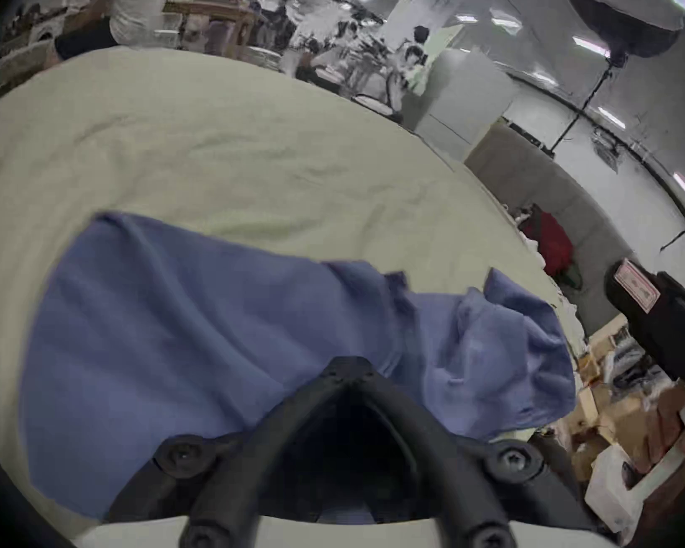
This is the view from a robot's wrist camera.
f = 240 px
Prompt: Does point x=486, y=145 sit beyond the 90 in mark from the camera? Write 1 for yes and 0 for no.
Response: 0

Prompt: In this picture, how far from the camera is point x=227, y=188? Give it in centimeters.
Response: About 19.3 cm

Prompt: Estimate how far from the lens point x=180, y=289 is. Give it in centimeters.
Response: About 11.3 cm

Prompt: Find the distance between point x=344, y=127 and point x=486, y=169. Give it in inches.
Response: About 37.4 in

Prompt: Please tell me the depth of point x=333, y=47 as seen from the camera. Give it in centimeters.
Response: About 231.0 cm

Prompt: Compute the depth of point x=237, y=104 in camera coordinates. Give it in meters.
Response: About 0.323 m

